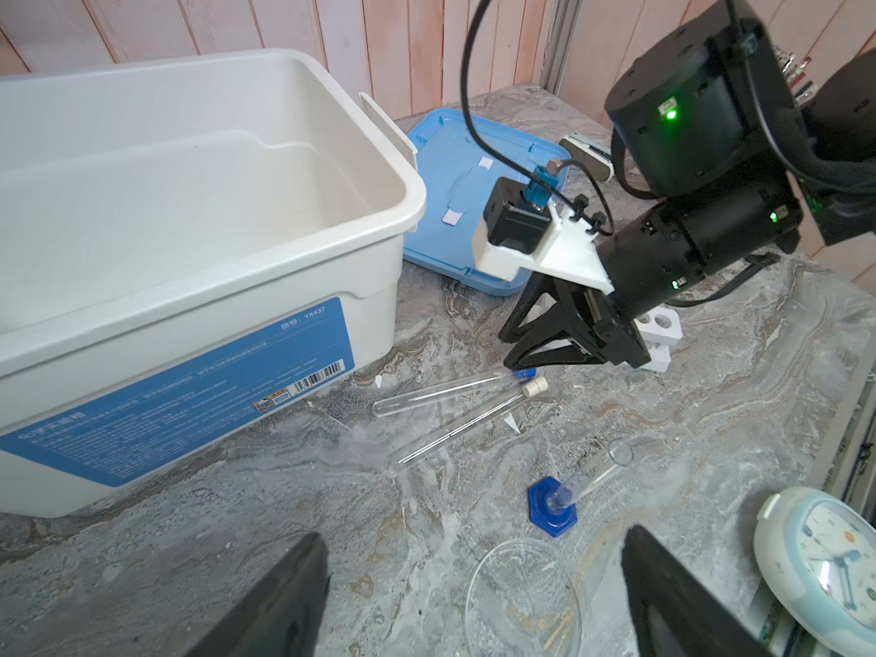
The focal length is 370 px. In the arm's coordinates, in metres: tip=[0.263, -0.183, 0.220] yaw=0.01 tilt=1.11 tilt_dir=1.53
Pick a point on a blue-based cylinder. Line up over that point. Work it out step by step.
Blue-based cylinder: at (552, 503)
Spot straight below the gripper: (440, 606)
Offset right in the image ≈ 0.089 m
Offset up in the image ≈ 0.063 m
Image right, in the arm's axes = (cos(yaw), sin(yaw)) = (cos(0.01), sin(0.01)) = (1.000, 0.010)
Image up, in the arm's axes = (-sin(yaw), cos(yaw)) = (-0.010, 1.000)
Move = offset right × image right + offset up × image up = 0.089 × (1.000, 0.010) + 0.063 × (-0.010, 1.000) = (0.088, 0.064) m
New position = tip + move = (0.263, -0.183) + (0.088, 0.064) = (0.351, -0.119) m
Distance to move = √(0.088² + 0.064²) = 0.109 m
Lined up to begin with (within 0.02 m)? 0.109 ≥ 0.02, so no
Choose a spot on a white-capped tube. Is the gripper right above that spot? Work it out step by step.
White-capped tube: at (465, 426)
Spot straight below the gripper: (440, 606)
Offset right in the image ≈ 0.018 m
Offset up in the image ≈ 0.128 m
Image right, in the arm's axes = (cos(yaw), sin(yaw)) = (cos(0.01), sin(0.01)) = (1.000, 0.010)
Image up, in the arm's axes = (-sin(yaw), cos(yaw)) = (-0.010, 1.000)
Move = offset right × image right + offset up × image up = 0.018 × (1.000, 0.010) + 0.128 × (-0.010, 1.000) = (0.017, 0.128) m
New position = tip + move = (0.263, -0.183) + (0.017, 0.128) = (0.280, -0.055) m
Distance to move = √(0.017² + 0.128²) = 0.129 m
Lined up (within 0.02 m)? 0.129 ≥ 0.02, so no
